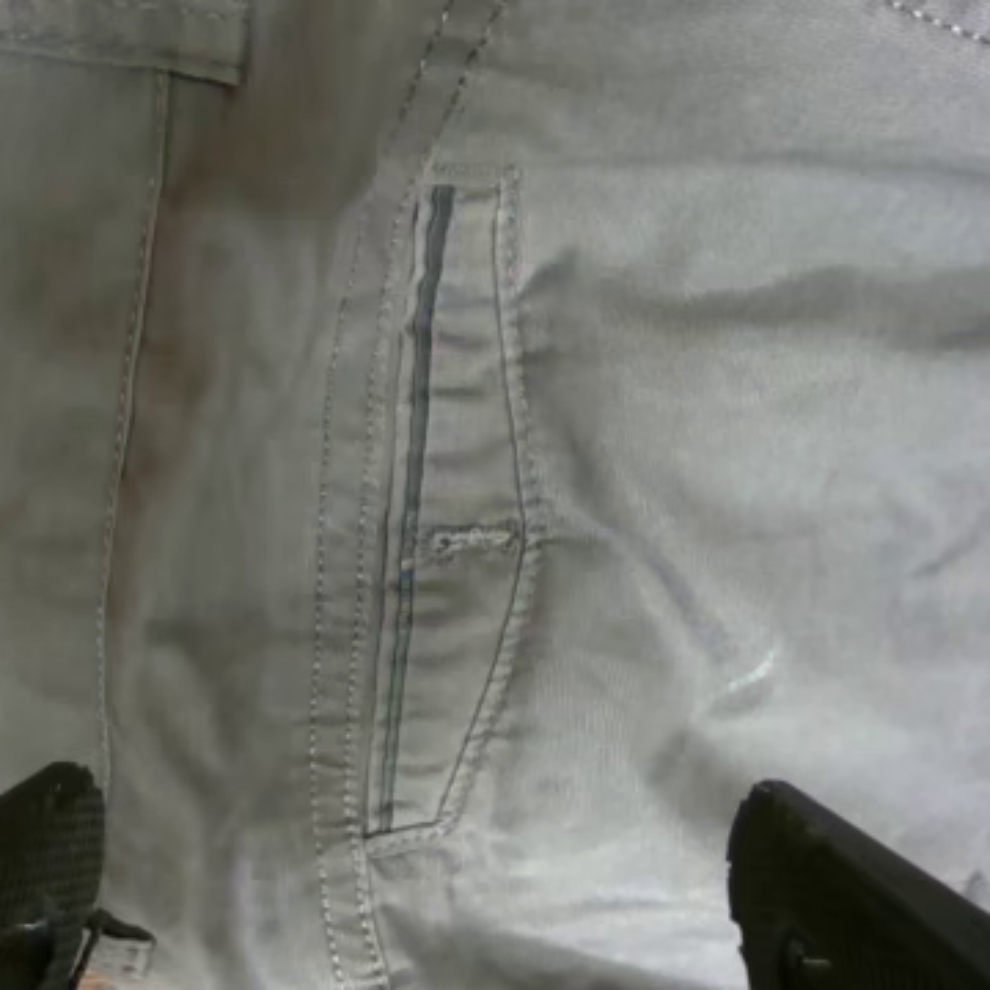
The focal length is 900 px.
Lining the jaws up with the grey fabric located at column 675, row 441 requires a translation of 4.9 cm right and 0.6 cm up.
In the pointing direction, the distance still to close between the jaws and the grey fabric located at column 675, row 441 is 9.0 cm.
